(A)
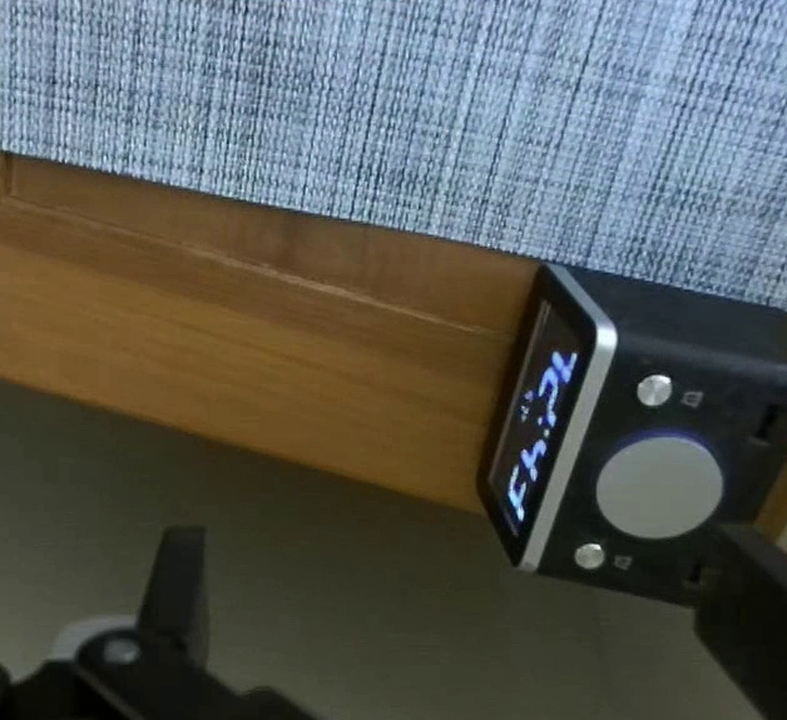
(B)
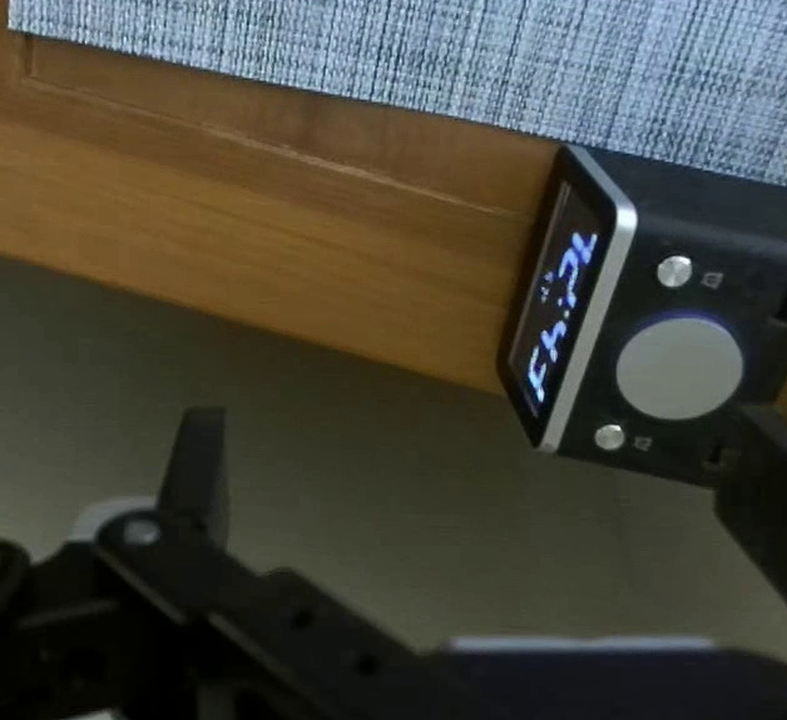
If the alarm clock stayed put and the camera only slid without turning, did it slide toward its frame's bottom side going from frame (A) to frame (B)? yes
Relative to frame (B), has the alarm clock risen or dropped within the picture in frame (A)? dropped
